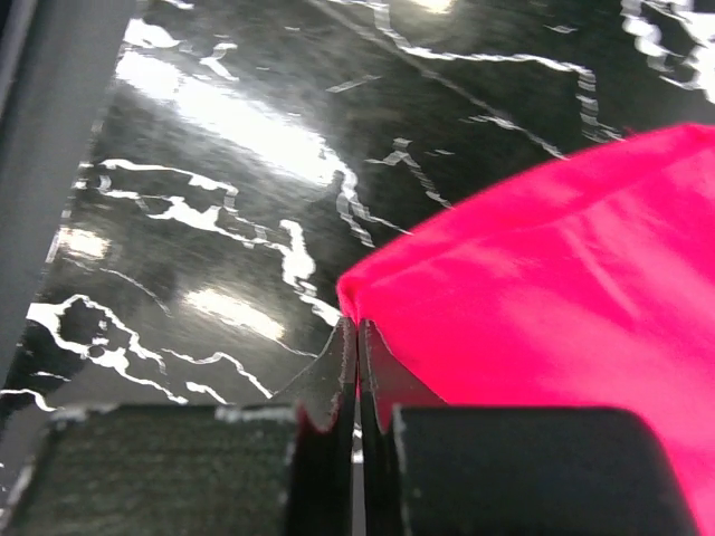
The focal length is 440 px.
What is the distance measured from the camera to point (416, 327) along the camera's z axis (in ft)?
0.51

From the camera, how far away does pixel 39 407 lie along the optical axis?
0.561 feet

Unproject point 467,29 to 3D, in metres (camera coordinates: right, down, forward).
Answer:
(0.033, -0.076, 0.135)

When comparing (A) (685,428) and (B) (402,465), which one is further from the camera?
(A) (685,428)

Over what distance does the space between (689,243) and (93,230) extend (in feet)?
0.68

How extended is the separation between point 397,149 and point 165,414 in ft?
0.41

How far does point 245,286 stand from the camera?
0.16 metres

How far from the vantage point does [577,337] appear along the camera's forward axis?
15.8 cm

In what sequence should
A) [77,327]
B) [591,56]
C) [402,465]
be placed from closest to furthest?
[402,465] < [591,56] < [77,327]

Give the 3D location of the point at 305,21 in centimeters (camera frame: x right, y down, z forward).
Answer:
(-1.8, -7.8, 13.5)

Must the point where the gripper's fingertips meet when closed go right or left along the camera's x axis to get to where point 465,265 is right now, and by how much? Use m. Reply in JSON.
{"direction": "right", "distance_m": 0.037}

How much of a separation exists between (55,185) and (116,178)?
0.85 inches

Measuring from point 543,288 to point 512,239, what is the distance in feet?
0.07

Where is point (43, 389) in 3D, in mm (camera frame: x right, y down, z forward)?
(-125, 46, 169)

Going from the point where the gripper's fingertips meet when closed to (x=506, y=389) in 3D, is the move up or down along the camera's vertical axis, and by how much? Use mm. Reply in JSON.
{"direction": "down", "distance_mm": 24}

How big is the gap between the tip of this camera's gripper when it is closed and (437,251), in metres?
0.04

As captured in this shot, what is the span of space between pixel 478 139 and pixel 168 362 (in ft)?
0.46

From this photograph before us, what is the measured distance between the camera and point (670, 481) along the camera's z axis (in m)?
0.03

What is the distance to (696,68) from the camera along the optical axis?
0.14 metres

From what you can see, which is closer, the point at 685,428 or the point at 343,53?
the point at 343,53

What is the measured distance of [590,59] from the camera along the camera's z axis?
0.14 metres

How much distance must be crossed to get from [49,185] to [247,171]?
0.07 m

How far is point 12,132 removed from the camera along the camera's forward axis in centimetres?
14.3

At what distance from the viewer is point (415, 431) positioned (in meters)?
0.03

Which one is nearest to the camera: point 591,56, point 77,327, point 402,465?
point 402,465

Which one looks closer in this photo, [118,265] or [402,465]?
[402,465]

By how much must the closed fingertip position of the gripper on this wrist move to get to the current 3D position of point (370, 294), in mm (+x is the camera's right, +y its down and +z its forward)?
(5, -12, 5)
